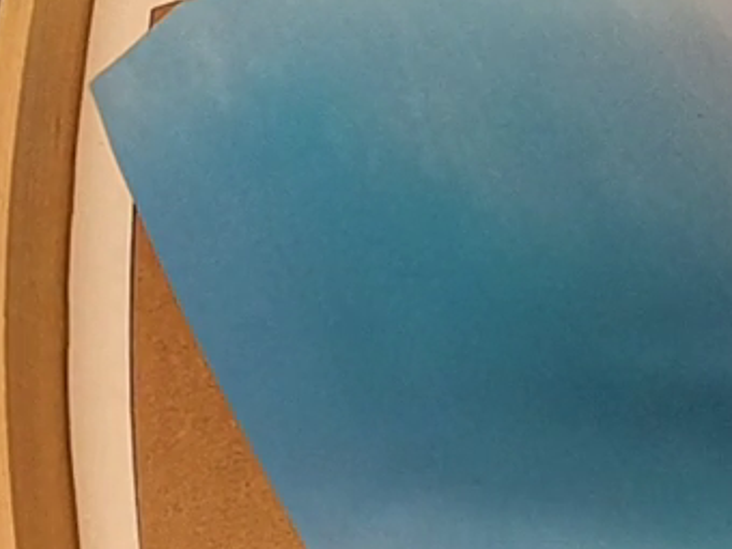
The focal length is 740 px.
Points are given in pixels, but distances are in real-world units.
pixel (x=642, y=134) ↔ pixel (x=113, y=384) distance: 15 cm.
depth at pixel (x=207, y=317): 18 cm.
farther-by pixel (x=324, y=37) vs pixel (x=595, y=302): 3 cm.
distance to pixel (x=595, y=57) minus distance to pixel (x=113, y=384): -5 cm.
